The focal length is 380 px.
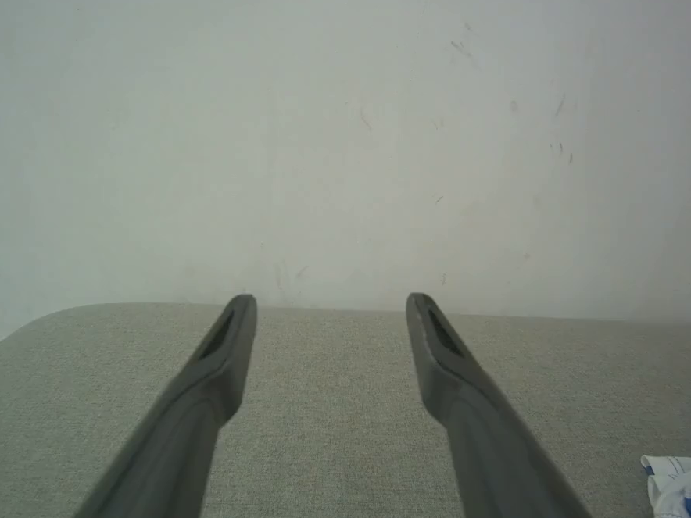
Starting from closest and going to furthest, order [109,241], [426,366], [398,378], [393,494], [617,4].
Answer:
1. [426,366]
2. [393,494]
3. [398,378]
4. [617,4]
5. [109,241]

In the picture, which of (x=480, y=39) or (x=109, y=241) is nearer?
(x=480, y=39)

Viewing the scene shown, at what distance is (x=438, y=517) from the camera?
0.23 m

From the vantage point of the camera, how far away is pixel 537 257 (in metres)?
0.60

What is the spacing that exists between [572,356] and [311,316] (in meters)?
0.28

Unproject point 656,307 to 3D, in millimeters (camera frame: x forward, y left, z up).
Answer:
(642, -529, -83)

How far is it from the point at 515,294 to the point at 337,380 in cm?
40.9

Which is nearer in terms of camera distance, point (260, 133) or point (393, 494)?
point (393, 494)

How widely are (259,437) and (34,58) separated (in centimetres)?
56.7

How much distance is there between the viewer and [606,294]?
63.2 cm

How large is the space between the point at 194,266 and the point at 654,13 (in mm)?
728

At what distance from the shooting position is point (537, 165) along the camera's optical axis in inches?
21.49

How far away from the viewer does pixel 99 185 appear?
557 millimetres

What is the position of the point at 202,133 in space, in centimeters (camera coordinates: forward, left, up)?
(52.9, 19.8, 17.4)

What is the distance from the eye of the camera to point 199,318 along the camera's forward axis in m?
0.46

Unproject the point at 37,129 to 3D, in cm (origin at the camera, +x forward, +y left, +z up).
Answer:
(52.4, 43.2, 18.2)

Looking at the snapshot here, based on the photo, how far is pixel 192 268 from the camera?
2.007 ft

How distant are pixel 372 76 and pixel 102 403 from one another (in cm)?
46.6

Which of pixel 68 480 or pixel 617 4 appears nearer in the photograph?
pixel 68 480

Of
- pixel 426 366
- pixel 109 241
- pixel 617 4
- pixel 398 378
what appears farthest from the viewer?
pixel 109 241

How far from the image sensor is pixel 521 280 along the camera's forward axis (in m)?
0.62

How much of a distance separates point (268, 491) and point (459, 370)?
0.22m

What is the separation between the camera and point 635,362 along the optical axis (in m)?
0.39
